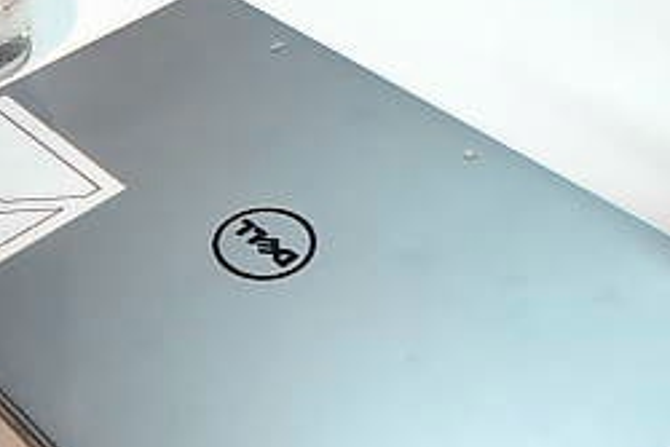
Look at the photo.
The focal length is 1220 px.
Q1. Estimate the distance from the camera to the round Dell logo at x=263, y=244.
A1. About 47.1 cm.

Q2. the round Dell logo at x=263, y=244 how wide
A2. About 3.9 cm.

Q3. Estimate the camera's range to the silver Dell laptop at x=298, y=319.
A3. About 44.0 cm.

